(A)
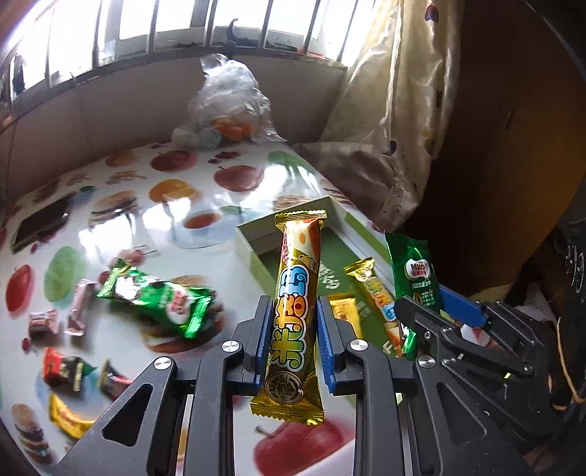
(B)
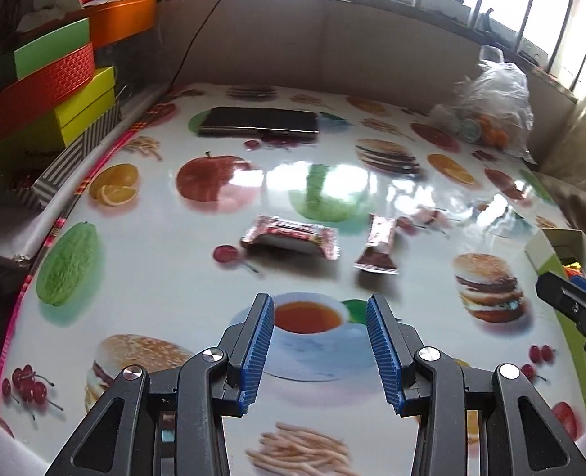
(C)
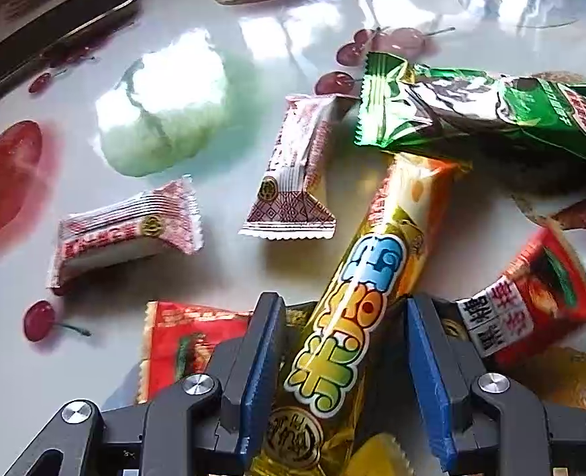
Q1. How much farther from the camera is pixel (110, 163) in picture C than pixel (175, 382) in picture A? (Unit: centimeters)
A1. 12.3

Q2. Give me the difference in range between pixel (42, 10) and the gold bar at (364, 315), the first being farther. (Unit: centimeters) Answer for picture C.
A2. 17.8

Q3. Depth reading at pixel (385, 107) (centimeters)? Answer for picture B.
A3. 47.2

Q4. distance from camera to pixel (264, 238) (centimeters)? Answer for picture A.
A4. 27.8

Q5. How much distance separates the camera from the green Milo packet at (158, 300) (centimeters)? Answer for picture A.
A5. 18.6

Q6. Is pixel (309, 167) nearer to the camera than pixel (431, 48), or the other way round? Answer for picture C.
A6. pixel (309, 167)

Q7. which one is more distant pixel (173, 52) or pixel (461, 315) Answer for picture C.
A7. pixel (173, 52)

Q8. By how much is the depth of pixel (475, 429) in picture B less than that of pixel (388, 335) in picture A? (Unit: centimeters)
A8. 8.3

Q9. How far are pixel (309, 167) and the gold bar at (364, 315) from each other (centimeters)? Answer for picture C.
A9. 6.0

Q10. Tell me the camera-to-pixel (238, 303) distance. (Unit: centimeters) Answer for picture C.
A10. 14.5

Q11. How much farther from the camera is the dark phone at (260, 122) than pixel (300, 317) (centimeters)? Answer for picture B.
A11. 16.3

